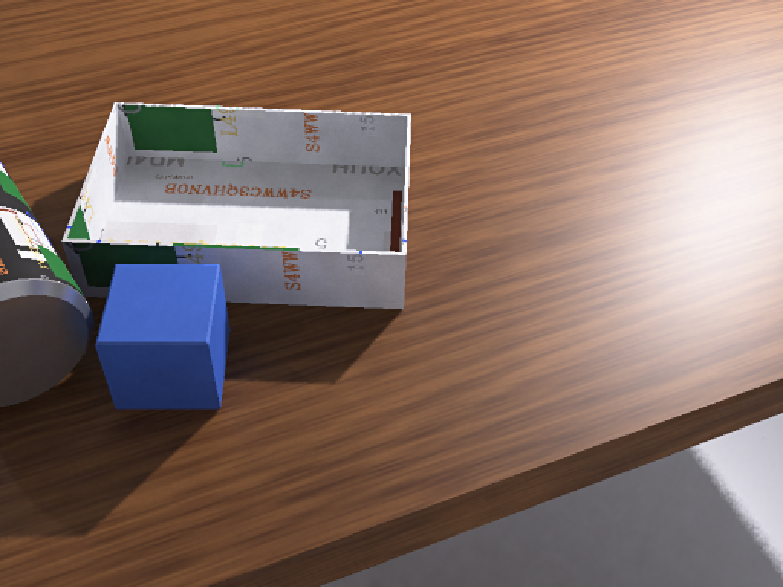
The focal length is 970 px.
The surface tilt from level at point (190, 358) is 90°.
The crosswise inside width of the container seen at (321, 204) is 4 in.
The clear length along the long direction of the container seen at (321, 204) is 6 in.
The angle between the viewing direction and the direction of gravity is 43°.
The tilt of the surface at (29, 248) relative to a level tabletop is 41°.
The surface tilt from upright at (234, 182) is 90°.
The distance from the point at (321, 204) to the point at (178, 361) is 5 in.
